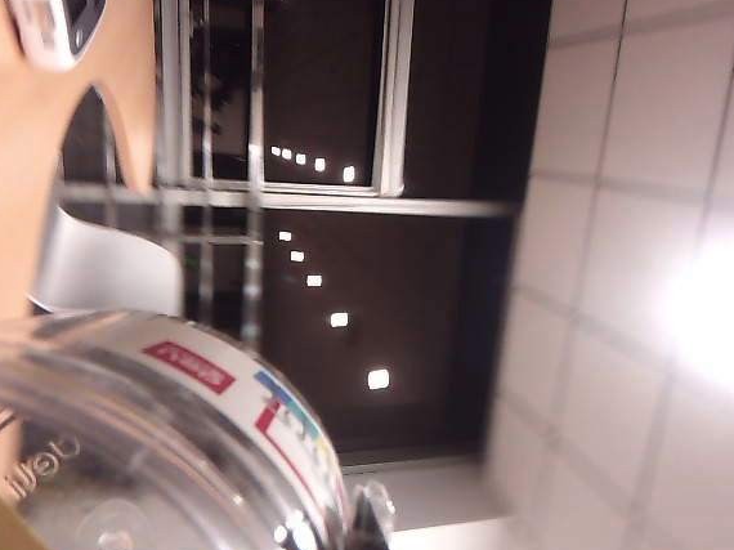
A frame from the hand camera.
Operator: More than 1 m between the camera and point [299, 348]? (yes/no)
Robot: yes
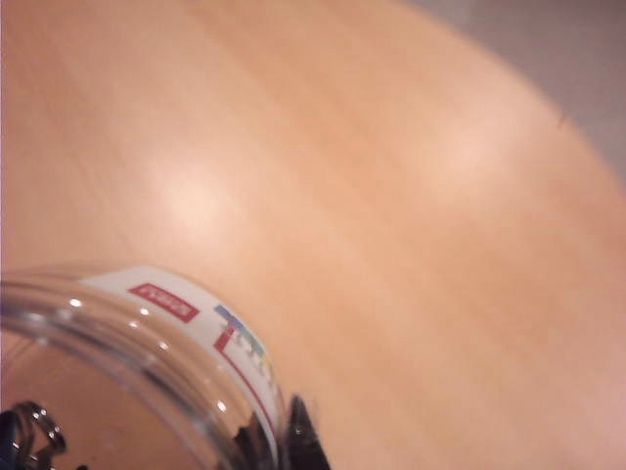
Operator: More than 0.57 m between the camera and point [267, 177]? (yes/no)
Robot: no
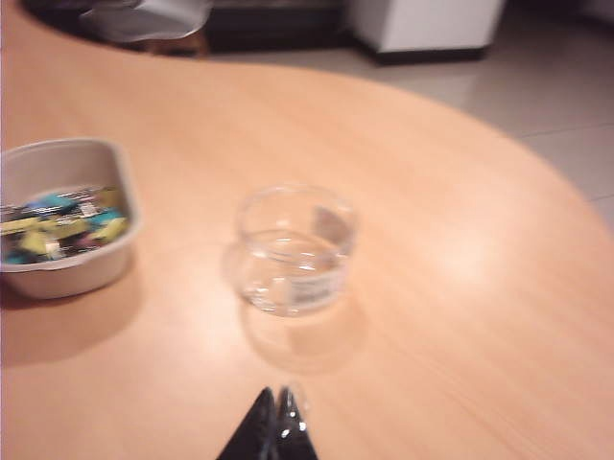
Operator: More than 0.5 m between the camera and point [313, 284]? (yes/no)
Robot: no
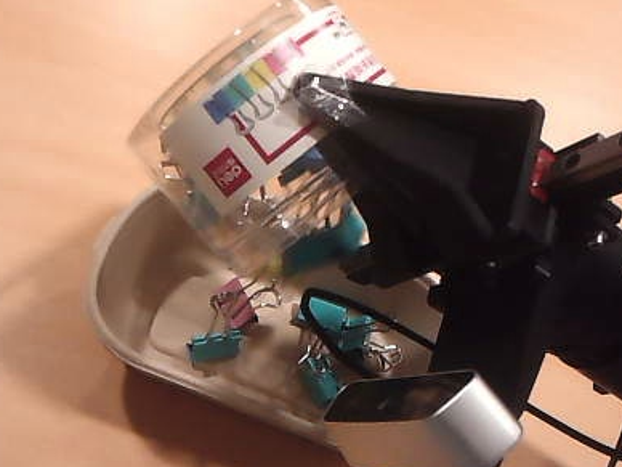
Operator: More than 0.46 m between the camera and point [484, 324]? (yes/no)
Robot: no
